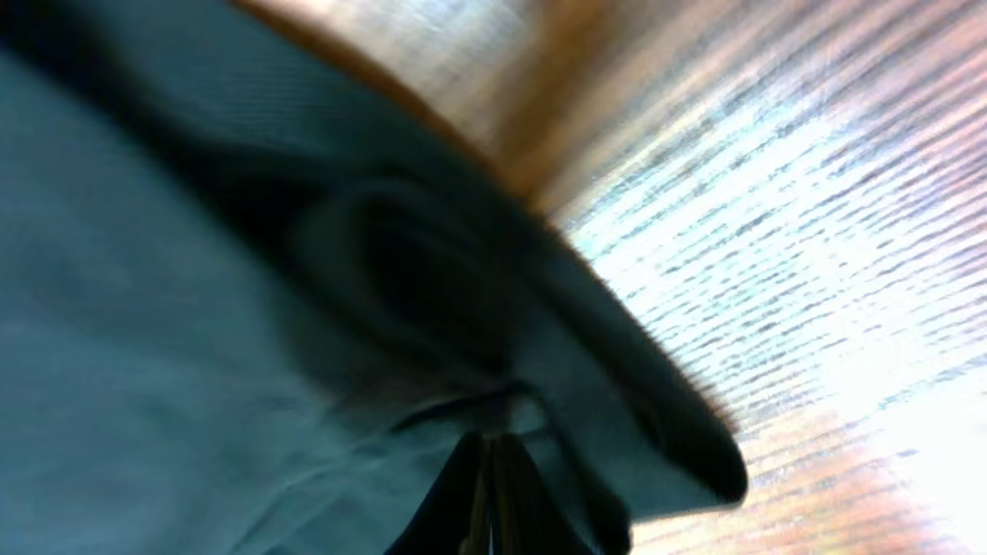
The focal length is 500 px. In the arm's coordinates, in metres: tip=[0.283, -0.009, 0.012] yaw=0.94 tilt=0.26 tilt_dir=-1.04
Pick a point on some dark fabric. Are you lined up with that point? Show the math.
Dark fabric: at (279, 278)
Where the gripper would land: (494, 406)
Offset right in the picture ≈ -0.041 m
Offset up in the picture ≈ 0.028 m
Picture right, in the arm's axes = (cos(yaw), sin(yaw)) = (cos(0.94), sin(0.94)) = (0.590, 0.808)
Picture up, in the arm's axes = (-sin(yaw), cos(yaw)) = (-0.808, 0.590)
Move = offset right * picture right + offset up * picture up = -0.041 * (0.590, 0.808) + 0.028 * (-0.808, 0.590) = (-0.047, -0.017) m
Target = tip + move = (0.283, -0.009) + (-0.047, -0.017) = (0.236, -0.026) m
Distance to move = sqrt((-0.047)^2 + (-0.017)^2) = 0.050 m
Lined up (within 0.02 m)? 0.050 >= 0.02, so no
